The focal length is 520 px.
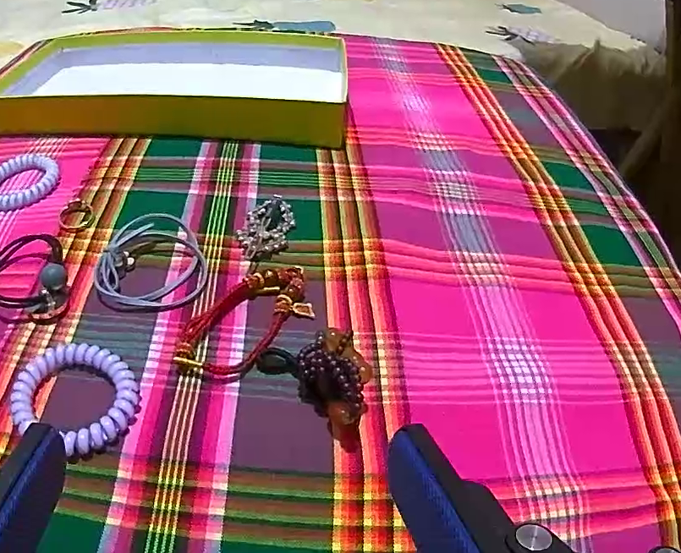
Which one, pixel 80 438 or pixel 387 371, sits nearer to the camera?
pixel 80 438

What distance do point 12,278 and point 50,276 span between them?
0.03 metres

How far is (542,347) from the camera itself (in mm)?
224

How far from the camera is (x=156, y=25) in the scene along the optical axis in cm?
78.0

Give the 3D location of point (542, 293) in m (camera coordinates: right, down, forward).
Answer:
(0.104, 0.008, 0.253)

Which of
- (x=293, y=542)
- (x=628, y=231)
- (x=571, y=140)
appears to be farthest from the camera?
(x=571, y=140)

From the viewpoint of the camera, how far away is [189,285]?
22.2cm

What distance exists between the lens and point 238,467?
16.1cm

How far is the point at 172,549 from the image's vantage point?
5.34 inches

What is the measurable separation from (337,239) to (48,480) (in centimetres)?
19.2

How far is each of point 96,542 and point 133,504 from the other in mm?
18

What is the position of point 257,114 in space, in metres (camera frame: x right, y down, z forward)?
(-0.050, -0.105, 0.322)

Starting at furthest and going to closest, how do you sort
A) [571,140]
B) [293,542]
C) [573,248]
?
1. [571,140]
2. [573,248]
3. [293,542]

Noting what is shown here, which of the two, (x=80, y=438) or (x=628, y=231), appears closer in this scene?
(x=80, y=438)

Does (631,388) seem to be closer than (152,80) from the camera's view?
Yes

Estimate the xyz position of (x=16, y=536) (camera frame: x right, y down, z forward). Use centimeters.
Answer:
(-5.3, 4.5, 6.8)

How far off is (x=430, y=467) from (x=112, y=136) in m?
0.31

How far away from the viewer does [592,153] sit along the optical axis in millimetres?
392

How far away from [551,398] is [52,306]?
215 millimetres

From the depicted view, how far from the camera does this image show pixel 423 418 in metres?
0.19

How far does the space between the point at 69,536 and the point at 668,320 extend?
0.30m

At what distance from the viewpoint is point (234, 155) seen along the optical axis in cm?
30.9

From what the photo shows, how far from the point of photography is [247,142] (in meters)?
0.33
